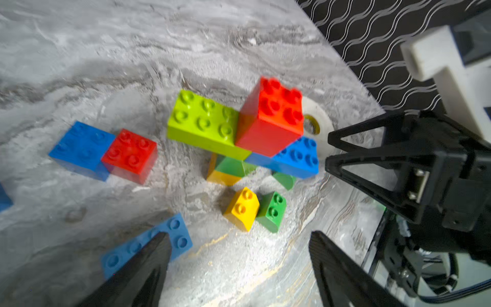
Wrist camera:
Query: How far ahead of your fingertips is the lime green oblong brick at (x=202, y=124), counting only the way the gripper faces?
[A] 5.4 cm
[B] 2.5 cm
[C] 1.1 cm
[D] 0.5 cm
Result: A
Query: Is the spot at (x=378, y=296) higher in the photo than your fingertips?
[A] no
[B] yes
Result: A
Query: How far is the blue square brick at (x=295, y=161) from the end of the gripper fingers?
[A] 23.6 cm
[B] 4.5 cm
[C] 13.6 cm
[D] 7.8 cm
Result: D
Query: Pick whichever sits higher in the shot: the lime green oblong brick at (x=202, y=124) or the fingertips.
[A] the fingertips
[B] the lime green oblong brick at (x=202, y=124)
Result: B
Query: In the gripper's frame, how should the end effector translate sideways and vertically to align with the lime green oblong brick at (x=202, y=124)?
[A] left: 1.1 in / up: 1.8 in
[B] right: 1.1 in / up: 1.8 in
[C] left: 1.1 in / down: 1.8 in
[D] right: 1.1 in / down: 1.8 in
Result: A
